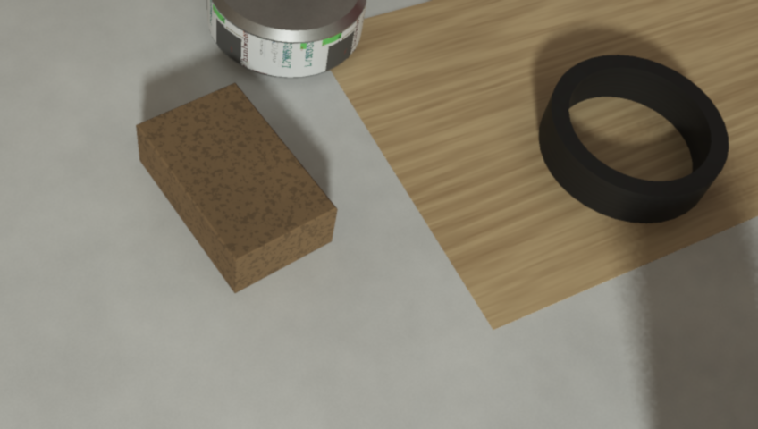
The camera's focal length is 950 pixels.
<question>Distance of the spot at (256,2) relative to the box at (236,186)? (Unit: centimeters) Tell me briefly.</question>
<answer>Roughly 11.2 cm in a straight line.</answer>
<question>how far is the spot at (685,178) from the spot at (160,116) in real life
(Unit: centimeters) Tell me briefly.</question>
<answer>Straight line: 25.9 cm.</answer>
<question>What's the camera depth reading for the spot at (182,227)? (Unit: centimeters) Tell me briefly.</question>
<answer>44.6 cm or so.</answer>
